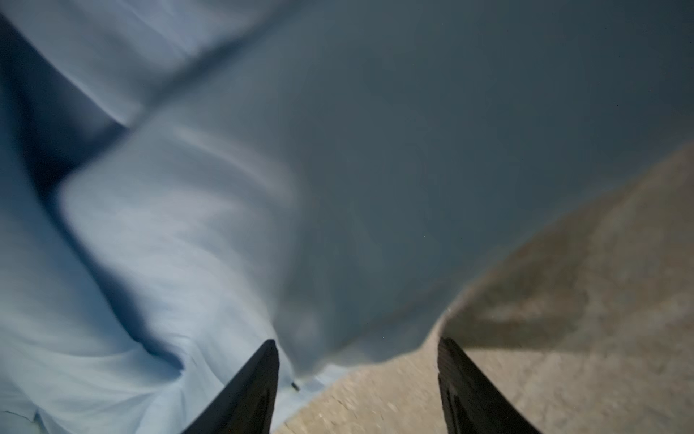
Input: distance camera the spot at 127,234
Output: About 8.8 cm.
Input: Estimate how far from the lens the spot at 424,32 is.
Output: About 6.4 cm.
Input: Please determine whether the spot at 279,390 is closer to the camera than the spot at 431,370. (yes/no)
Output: No.
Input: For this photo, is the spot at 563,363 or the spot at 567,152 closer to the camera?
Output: The spot at 567,152.
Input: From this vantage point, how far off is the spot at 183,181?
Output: About 8.2 cm.
